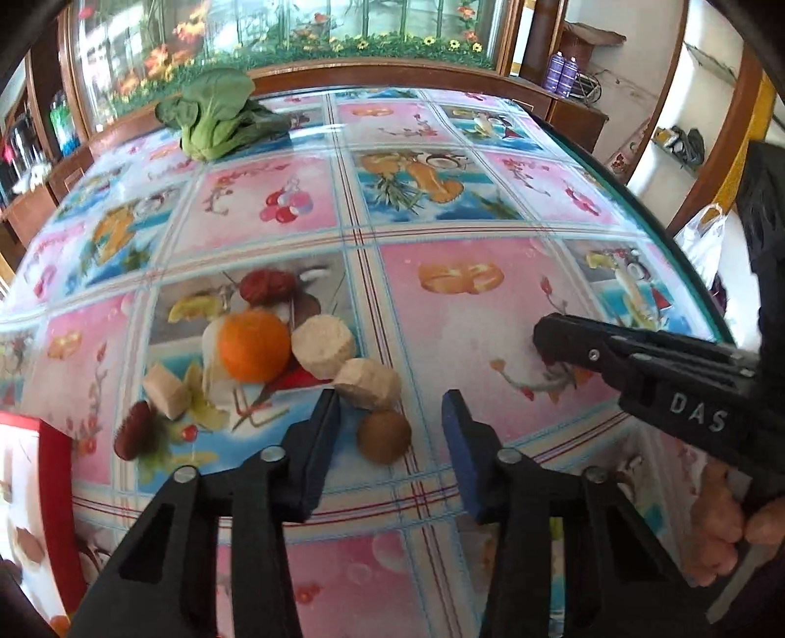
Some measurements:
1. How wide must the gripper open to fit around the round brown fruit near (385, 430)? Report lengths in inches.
0.8
